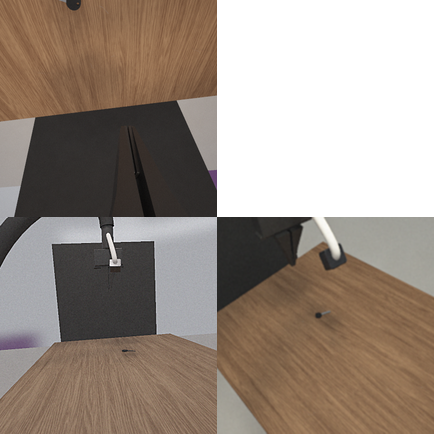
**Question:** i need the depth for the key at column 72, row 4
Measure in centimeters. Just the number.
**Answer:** 24.5

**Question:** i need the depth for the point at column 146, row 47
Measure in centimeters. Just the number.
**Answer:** 32.1

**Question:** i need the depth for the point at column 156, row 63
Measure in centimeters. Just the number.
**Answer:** 35.5

